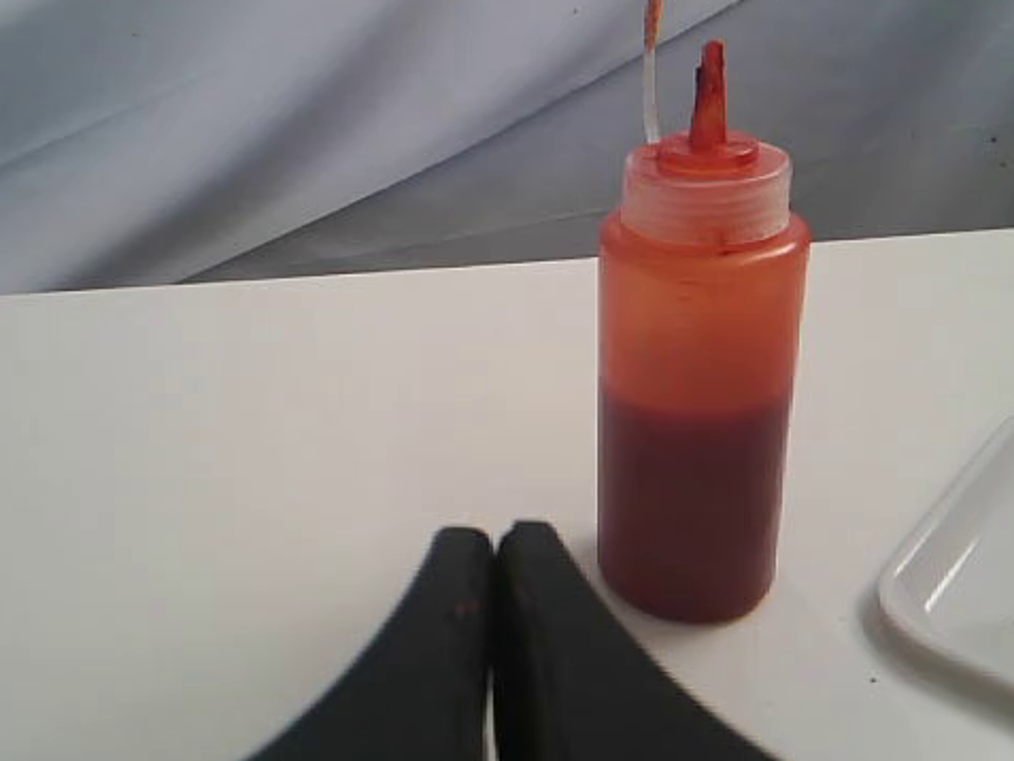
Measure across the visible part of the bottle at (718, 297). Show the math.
Real size ≈ 6.8 cm
Opposite edges: (599, 285), (802, 307)
Apparent size = √((802 − 599)² + (307 − 285)²) = 204 px
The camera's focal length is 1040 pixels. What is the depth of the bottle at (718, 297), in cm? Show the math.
Depth = focal length × real size / apparent size = 1040 × 6.8 / 204 = 34.7 cm
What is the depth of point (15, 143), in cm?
117.5
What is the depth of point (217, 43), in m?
1.136
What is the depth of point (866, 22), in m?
1.181
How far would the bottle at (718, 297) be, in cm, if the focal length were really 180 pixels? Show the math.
Depth = focal length × real size / apparent size = 180 × 6.8 / 204 = 6.0 cm
